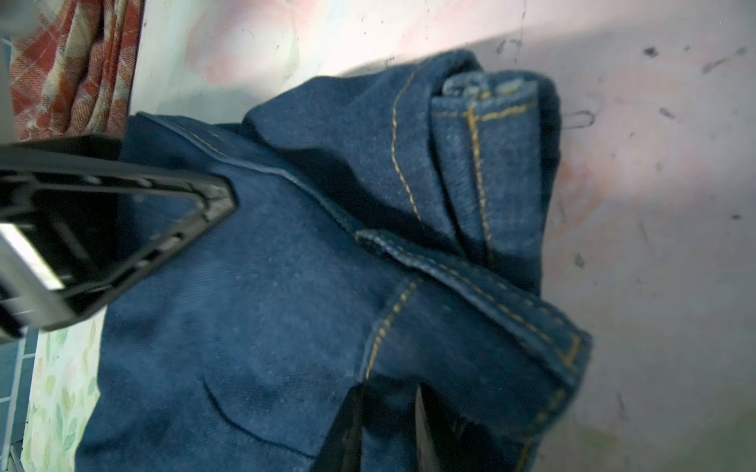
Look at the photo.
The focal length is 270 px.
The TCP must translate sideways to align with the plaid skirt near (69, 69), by 32.1 centimeters to the left.
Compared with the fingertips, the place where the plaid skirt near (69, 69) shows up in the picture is higher.
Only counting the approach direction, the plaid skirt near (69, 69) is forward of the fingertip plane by 26.5 centimeters.
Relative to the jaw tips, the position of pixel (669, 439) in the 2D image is lower.
